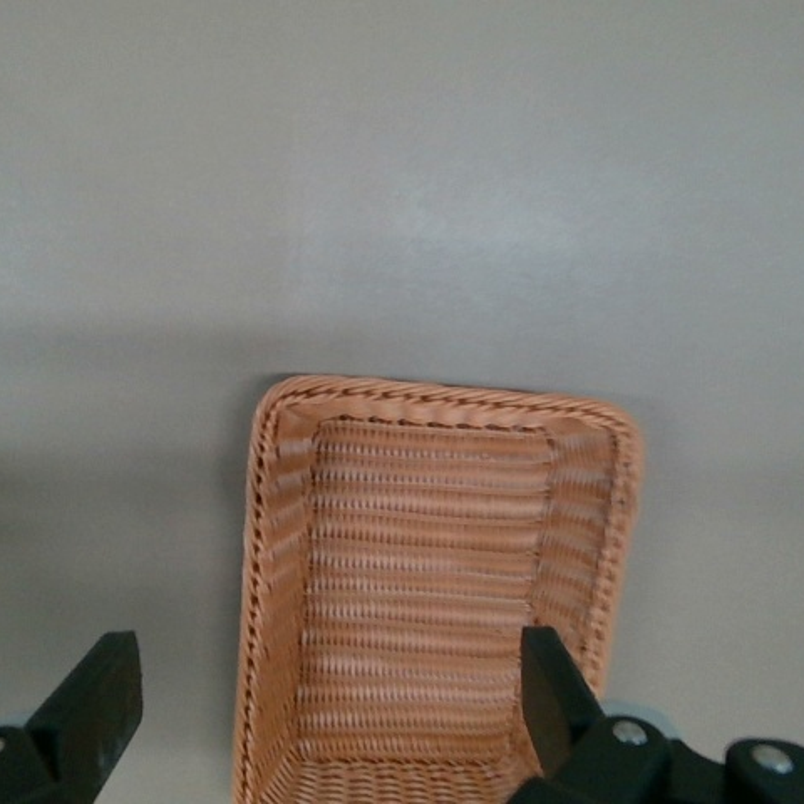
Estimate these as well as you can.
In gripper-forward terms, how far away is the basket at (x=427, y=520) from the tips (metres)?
Something like 0.301 metres.
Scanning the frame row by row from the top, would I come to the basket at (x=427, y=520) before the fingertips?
Yes.
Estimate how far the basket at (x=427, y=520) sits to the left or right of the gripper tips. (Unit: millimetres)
For the basket at (x=427, y=520): 53 millimetres right.
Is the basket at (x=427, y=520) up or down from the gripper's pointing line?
Go down.
